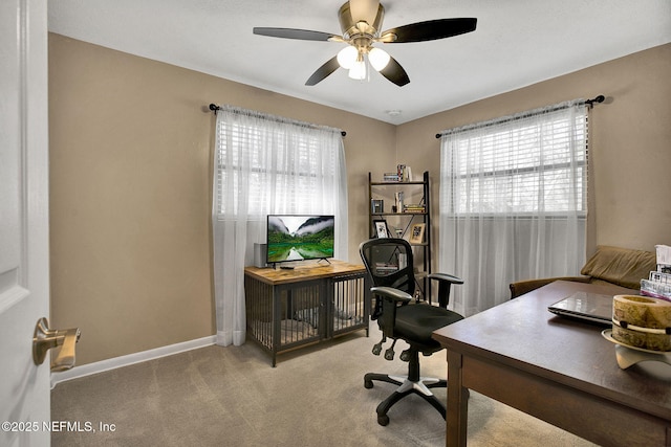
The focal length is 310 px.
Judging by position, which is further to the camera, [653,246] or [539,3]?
[653,246]

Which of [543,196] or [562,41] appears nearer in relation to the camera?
[562,41]

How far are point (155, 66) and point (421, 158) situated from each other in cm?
309

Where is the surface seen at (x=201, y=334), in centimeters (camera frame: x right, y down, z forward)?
(-122, 102, 282)

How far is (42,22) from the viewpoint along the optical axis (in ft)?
1.94

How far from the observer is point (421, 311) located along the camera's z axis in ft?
6.78

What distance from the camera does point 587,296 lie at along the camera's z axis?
1508mm

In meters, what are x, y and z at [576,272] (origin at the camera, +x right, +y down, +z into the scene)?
(2.16, 0.44, 2.77)

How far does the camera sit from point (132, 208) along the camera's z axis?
2.48 meters

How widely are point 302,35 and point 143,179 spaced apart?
5.65ft

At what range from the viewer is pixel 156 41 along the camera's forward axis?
235 centimetres

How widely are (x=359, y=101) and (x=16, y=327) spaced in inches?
140

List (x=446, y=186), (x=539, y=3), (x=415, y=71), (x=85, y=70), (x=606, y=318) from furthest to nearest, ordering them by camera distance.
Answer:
(x=446, y=186) > (x=415, y=71) > (x=85, y=70) > (x=539, y=3) > (x=606, y=318)

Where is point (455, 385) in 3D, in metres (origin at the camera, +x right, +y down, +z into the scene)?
(0.41, 0.56, 1.06)

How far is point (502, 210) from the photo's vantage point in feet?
10.7

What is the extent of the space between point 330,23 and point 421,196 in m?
2.52

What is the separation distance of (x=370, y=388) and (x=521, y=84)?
3.20 m

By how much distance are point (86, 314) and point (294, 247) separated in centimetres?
167

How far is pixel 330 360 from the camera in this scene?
2.56 m

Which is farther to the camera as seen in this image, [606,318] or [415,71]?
[415,71]

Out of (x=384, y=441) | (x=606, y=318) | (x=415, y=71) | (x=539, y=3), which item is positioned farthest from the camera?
(x=415, y=71)

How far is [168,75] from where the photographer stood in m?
2.62

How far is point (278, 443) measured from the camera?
163 cm
